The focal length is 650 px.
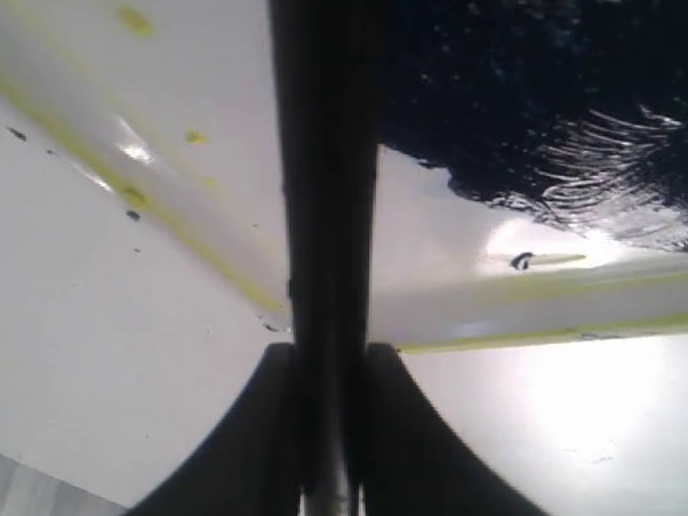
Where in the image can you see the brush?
(324, 127)

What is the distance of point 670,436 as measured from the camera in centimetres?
27.1

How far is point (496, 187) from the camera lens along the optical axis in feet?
0.50

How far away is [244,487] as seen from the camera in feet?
0.25

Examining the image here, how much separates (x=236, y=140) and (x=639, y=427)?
20.4 cm

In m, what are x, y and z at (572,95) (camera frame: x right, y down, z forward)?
(0.043, -0.031, 0.125)

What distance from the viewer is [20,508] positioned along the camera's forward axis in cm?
61.8

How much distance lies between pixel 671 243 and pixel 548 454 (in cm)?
17.5

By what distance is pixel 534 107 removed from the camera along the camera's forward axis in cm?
12.9

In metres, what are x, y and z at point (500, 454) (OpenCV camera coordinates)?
(0.073, 0.092, 0.320)

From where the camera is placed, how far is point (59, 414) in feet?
1.36

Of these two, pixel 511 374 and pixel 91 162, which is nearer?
pixel 91 162

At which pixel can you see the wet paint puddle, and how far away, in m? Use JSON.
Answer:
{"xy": [588, 60], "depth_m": 0.118}

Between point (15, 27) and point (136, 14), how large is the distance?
28mm

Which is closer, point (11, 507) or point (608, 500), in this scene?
point (608, 500)

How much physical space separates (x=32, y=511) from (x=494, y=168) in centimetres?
63.6

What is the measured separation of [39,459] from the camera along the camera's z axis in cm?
56.1

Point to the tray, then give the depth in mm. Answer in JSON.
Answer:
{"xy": [95, 155], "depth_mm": 159}

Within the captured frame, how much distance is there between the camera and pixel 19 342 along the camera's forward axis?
31.0cm

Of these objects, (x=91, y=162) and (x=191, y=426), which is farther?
(x=191, y=426)
